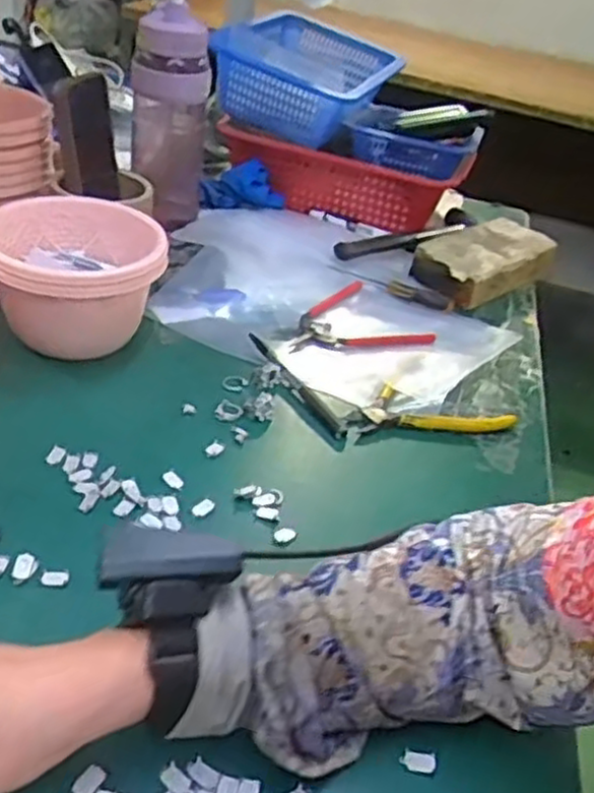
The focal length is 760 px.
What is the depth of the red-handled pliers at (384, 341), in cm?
76.3
